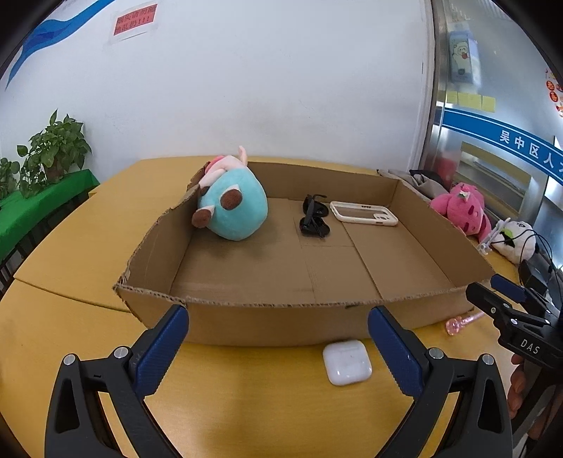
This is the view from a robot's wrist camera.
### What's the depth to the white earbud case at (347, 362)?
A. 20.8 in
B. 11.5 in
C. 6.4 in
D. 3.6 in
C

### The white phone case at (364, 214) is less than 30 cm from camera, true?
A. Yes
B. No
B

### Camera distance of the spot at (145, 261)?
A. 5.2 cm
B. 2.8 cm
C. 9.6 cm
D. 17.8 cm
D

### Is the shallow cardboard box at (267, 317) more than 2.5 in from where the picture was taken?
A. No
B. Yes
B

